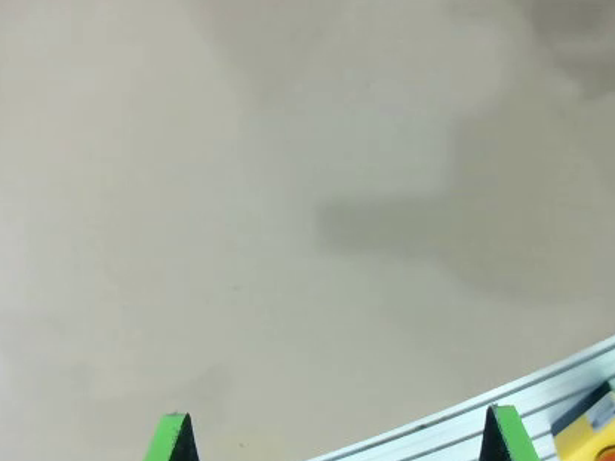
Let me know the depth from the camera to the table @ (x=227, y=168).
Somewhere near 30.7 cm.

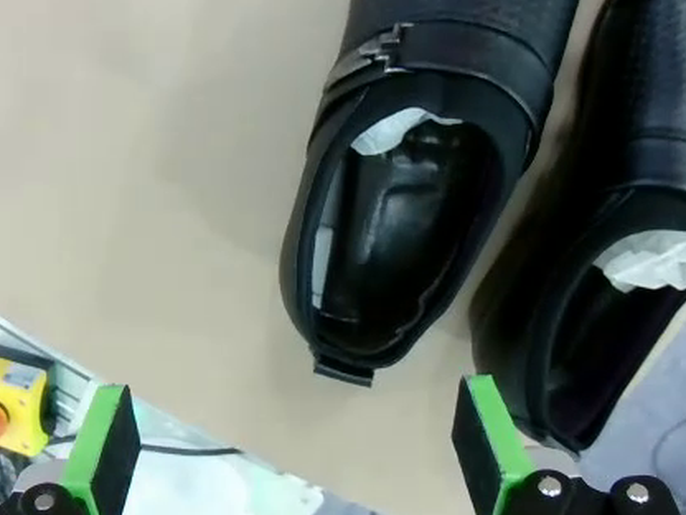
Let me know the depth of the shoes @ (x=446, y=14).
Somewhere near 19.8 cm.

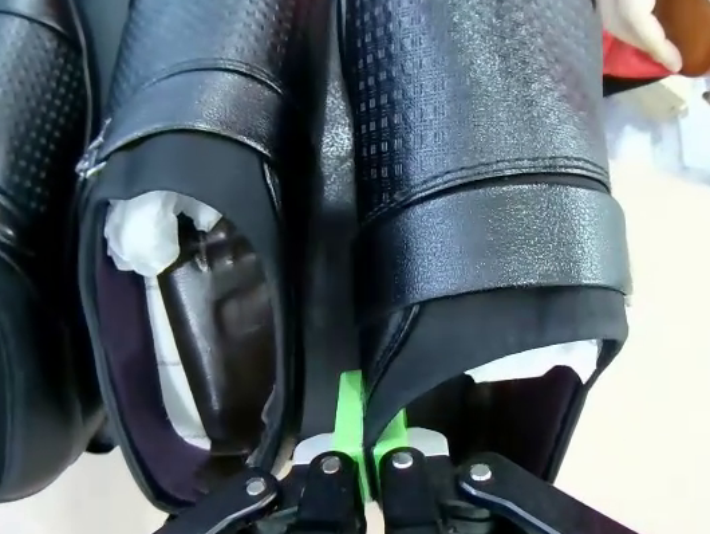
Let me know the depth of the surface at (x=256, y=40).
Somewhere near 12.9 cm.

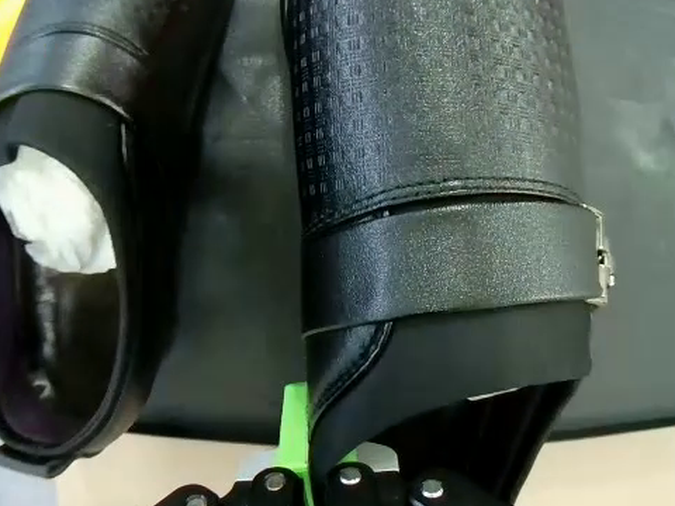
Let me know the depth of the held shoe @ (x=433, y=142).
Somewhere near 10.8 cm.

